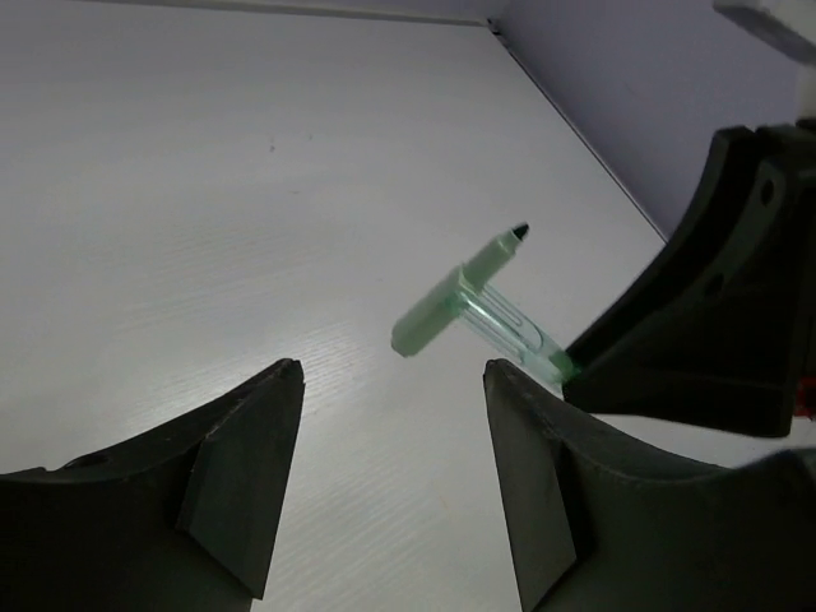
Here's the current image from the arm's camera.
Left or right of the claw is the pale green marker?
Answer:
right
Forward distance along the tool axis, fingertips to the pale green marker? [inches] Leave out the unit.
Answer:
2
